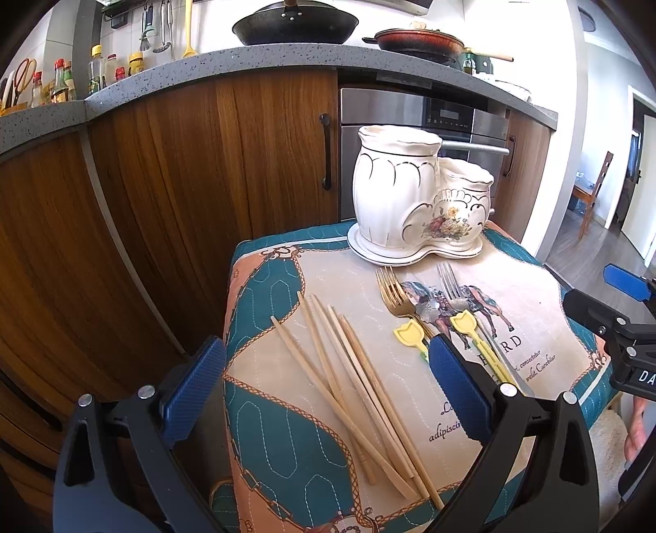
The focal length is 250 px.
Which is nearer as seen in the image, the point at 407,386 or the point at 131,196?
the point at 407,386

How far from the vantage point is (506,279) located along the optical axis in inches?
10.52

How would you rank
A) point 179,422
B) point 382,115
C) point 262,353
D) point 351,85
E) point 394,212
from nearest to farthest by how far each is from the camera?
point 179,422 → point 262,353 → point 394,212 → point 351,85 → point 382,115

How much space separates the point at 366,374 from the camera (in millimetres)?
189

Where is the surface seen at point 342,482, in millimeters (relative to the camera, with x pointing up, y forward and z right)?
(-139, 121, 12)

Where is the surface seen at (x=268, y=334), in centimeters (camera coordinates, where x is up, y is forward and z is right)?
(-5.9, 21.9, -5.1)

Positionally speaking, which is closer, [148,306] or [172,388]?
[172,388]

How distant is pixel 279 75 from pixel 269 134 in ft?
0.36

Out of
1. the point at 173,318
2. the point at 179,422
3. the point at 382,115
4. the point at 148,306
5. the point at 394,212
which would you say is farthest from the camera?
the point at 173,318

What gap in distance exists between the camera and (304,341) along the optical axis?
0.708ft

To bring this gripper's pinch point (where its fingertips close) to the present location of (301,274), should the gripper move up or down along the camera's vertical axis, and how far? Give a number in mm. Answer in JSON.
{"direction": "up", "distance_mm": 28}

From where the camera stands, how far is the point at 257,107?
1.150 ft

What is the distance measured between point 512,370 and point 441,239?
0.17m

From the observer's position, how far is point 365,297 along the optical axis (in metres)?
0.26

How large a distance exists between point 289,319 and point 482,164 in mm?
724

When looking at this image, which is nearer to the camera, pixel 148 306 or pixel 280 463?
pixel 280 463

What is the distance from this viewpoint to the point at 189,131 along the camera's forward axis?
0.33 m

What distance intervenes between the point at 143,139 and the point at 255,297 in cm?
34.3

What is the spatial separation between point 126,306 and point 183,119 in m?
0.35

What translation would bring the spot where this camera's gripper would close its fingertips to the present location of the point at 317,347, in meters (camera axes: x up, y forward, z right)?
(-0.032, 0.077, -0.006)

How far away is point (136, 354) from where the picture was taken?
1.166 ft

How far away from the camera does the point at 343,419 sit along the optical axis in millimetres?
157

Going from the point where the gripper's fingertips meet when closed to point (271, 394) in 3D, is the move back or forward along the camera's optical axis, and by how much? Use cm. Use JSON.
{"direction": "forward", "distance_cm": 4.3}

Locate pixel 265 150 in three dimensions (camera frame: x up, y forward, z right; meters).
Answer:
(0.210, 0.404, -0.104)

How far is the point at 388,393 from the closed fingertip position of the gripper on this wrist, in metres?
0.09

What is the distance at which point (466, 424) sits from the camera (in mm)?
65

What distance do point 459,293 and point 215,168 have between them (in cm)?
42.1
